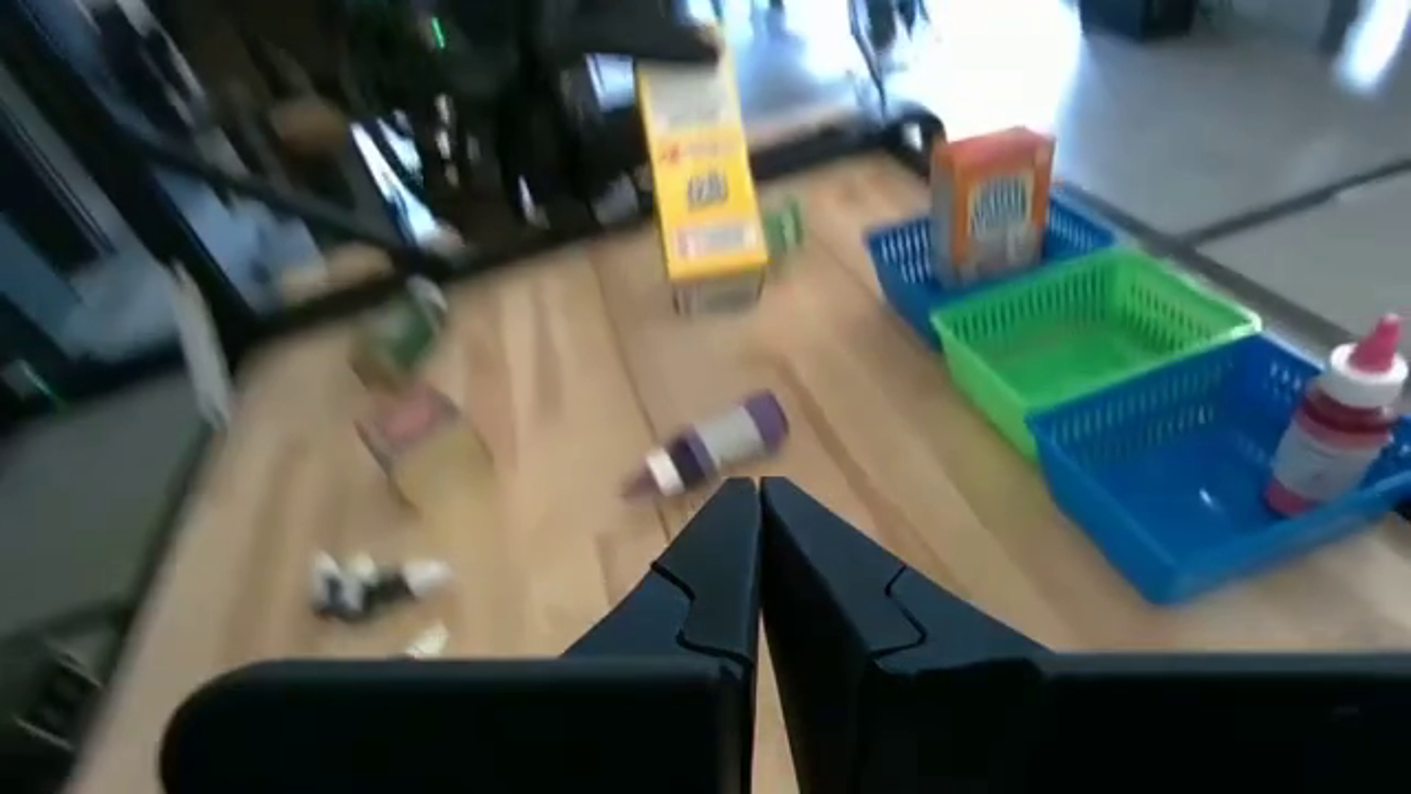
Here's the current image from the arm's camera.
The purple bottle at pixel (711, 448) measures 3.6 centimetres across.
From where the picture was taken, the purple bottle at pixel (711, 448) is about 46.4 centimetres away.
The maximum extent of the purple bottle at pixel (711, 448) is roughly 11.9 centimetres.
